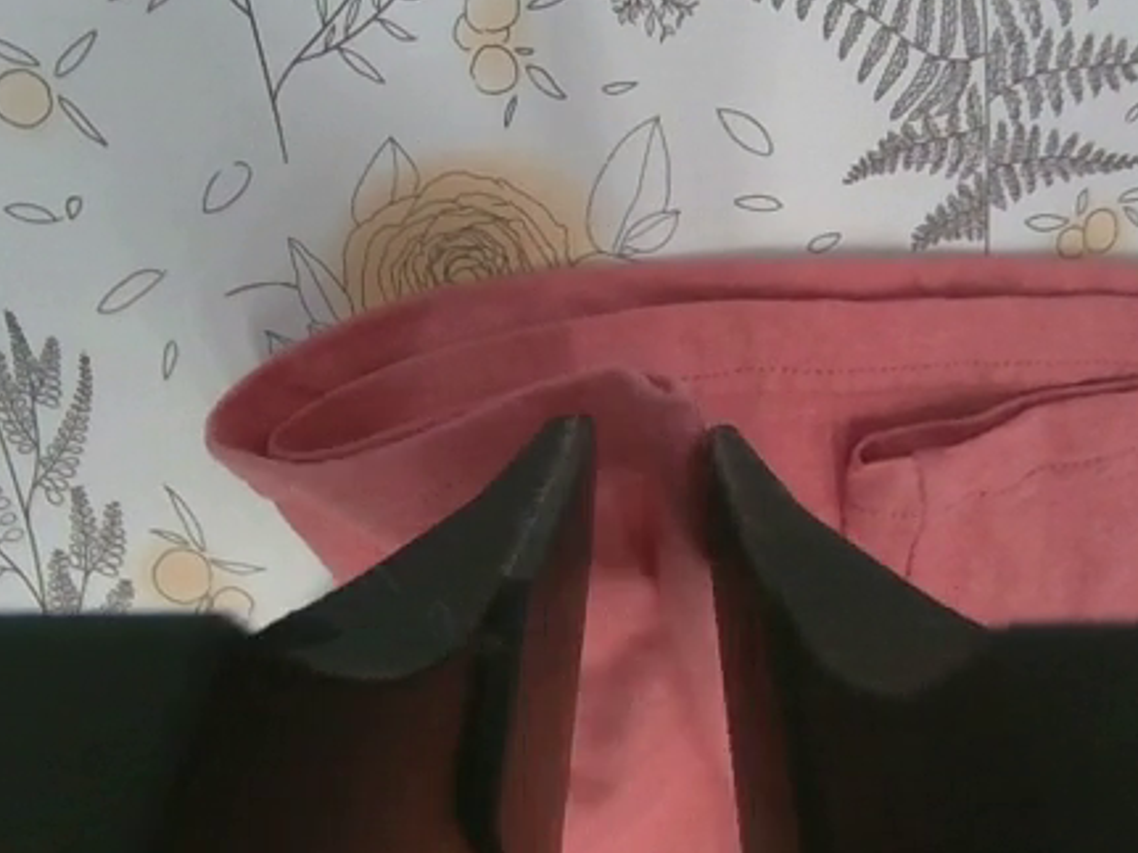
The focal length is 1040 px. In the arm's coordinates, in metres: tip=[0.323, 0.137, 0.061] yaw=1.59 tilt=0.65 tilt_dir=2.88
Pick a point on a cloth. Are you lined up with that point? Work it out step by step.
Cloth: at (1054, 442)
Going straight down, the gripper lands at: (623, 414)
Offset right in the picture: about 0.093 m
Offset up in the picture: about -0.021 m
Picture right, in the arm's axes = (cos(yaw), sin(yaw)) = (cos(1.59), sin(1.59)) = (-0.019, 1.000)
Picture up, in the arm's axes = (-sin(yaw), cos(yaw)) = (-1.000, -0.019)
Move = offset right * picture right + offset up * picture up = 0.093 * (-0.019, 1.000) + (-0.021) * (-1.000, -0.019) = (0.019, 0.093) m
Goal = tip + move = (0.323, 0.137) + (0.019, 0.093) = (0.342, 0.230) m
Length of the move = sqrt(0.019^2 + 0.093^2) = 0.095 m
Lined up (within 0.02 m)? 0.095 >= 0.02, so no
